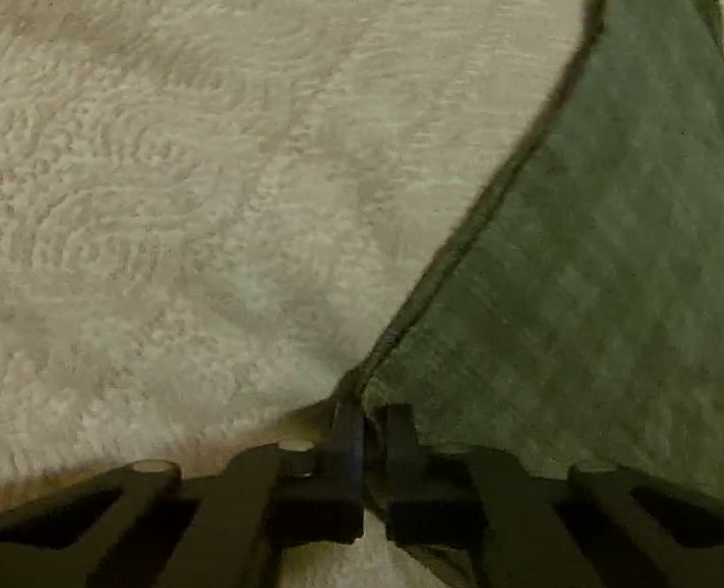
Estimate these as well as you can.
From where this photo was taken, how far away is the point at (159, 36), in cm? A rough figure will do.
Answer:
10
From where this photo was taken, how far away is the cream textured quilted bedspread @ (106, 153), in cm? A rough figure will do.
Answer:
10
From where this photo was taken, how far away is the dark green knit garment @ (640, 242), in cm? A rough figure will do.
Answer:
20
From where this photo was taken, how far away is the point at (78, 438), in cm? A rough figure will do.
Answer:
10
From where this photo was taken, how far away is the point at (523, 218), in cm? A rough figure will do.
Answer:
17
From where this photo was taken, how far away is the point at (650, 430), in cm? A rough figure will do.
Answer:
20
